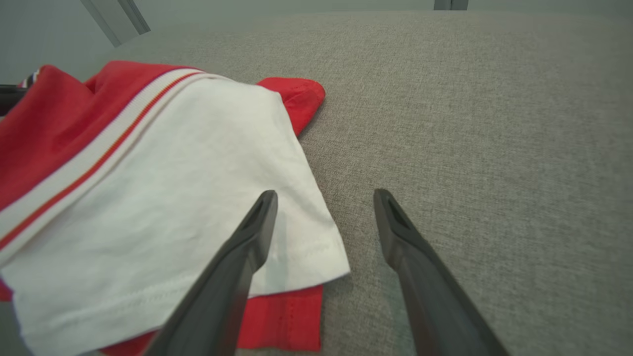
Could you check which is nearer to the camera, the spot at column 448, row 68 or the spot at column 514, row 252?
Answer: spot at column 514, row 252
how far is the spot at column 441, row 57 from the spot at column 565, row 48 in real life
Give it in centimetres.
Answer: 10.2
what is distance of the spot at column 147, row 19 to the camera
Give it in centimetres.
Answer: 74.7
Which of the spot at column 449, row 218 or the spot at column 435, row 101 is the shorter distance from the camera?
Answer: spot at column 449, row 218
